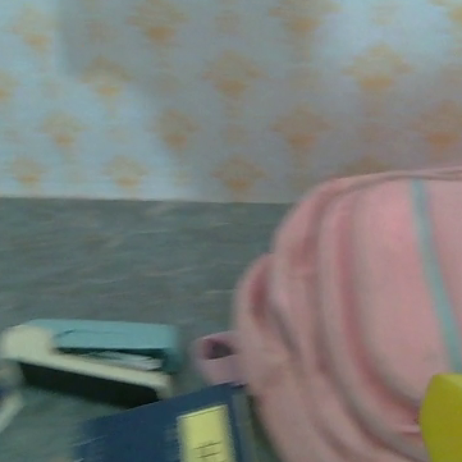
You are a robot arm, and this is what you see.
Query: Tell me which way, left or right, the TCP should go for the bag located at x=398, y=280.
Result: For the bag located at x=398, y=280, it's right.
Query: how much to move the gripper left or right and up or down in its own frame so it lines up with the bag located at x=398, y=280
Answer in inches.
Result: Shift 6.6 in to the right and 5.4 in down.
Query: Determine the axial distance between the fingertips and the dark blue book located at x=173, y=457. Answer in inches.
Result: About 6.5 in, forward only.
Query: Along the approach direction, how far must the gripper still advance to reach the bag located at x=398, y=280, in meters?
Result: The bag located at x=398, y=280 is 0.240 m ahead.
